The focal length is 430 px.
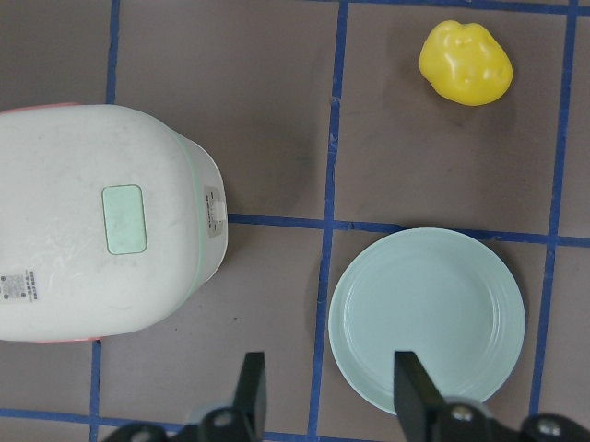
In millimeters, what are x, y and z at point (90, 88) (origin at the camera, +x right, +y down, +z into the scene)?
(-230, -142, 466)

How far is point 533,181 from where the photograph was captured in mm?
456

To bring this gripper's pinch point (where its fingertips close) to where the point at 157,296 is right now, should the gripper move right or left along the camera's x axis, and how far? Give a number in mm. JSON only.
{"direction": "left", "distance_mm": 109}

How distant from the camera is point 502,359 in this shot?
45.2cm

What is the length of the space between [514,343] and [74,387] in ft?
1.598

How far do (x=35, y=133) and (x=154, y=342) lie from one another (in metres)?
0.277

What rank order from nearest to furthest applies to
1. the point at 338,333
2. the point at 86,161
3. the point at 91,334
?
the point at 86,161 < the point at 91,334 < the point at 338,333

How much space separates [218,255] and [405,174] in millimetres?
216

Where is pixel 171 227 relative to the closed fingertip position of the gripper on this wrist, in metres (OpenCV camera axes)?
(-0.098, -0.053, 0.128)

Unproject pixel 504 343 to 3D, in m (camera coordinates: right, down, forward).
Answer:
(0.217, 0.133, 0.452)

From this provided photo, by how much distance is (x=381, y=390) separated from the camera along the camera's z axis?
462 mm

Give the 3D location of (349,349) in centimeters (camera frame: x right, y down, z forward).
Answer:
(5.3, 14.2, 45.9)

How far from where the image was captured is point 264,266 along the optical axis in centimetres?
47.0

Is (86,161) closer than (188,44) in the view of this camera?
Yes

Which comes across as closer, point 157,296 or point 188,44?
point 157,296

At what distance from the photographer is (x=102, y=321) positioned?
29.2cm

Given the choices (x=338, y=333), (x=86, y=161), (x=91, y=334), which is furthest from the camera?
(x=338, y=333)

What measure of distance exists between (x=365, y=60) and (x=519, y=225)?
243mm

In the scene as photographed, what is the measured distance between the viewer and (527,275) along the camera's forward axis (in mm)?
461

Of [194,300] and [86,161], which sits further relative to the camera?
[194,300]

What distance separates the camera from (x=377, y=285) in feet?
1.495

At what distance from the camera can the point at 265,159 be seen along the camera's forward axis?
1.521 feet

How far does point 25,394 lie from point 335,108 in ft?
1.562

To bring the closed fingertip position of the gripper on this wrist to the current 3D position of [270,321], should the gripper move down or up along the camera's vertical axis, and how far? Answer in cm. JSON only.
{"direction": "down", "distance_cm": 5.5}

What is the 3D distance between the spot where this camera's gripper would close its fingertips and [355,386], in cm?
32.2

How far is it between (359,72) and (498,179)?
0.615ft

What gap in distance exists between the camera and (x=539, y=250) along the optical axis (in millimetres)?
459
